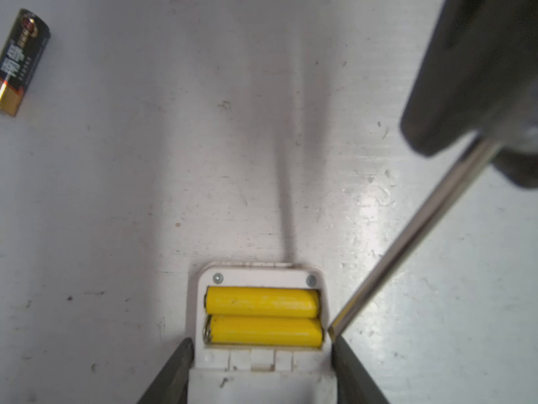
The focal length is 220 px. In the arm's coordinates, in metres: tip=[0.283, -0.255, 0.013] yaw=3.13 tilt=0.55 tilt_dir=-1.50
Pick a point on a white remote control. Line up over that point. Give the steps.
White remote control: pixel (262, 381)
Where the gripper would land: (250, 349)
Gap right in the image ≈ 0.005 m
Gap up in the image ≈ -0.004 m
Image right, in the arm's axes = (cos(yaw), sin(yaw)) = (cos(3.13), sin(3.13)) = (-1.000, 0.012)
Image up, in the arm's axes = (-sin(yaw), cos(yaw)) = (-0.012, -1.000)
Move = gap right × image right + gap up × image up = 0.005 × (-1.000, 0.012) + (-0.004) × (-0.012, -1.000) = (-0.005, 0.004) m
New position = tip + move = (0.283, -0.255) + (-0.005, 0.004) = (0.278, -0.251) m
Length of the move = √((-0.005)² + 0.004²) = 0.006 m
Lined up already (within 0.02 m)? 0.006 < 0.02, so yes
